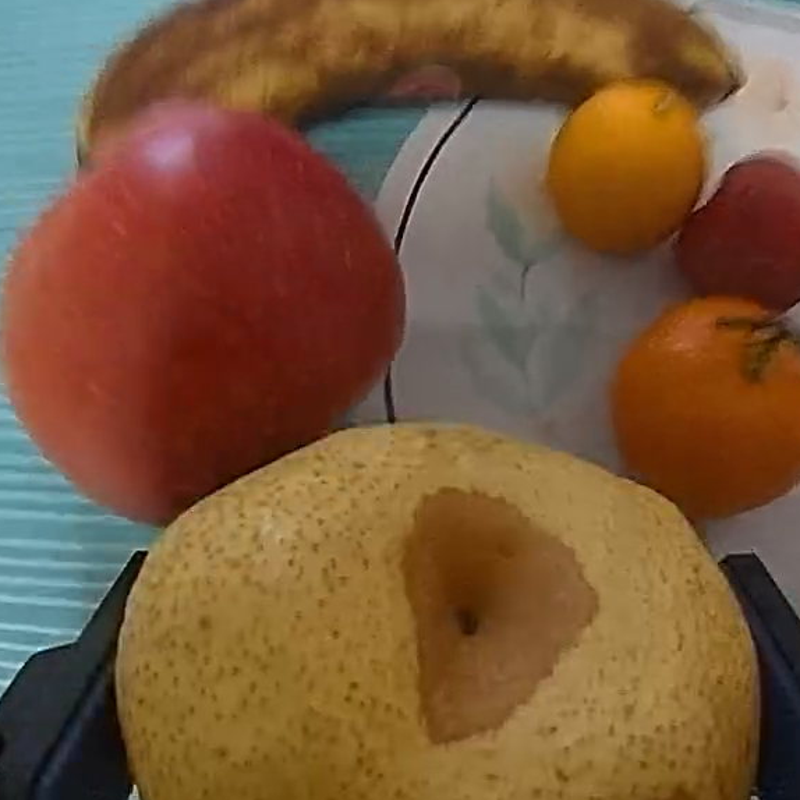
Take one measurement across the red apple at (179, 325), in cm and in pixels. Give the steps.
Actual size ≈ 5.9 cm
Opposite edges: (50, 459), (333, 166)
Size in pixels = √((333 − 50)² + (459 − 166)²) = 407 px
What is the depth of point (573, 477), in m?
0.094
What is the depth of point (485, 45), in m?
0.167
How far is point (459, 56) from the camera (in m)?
0.168
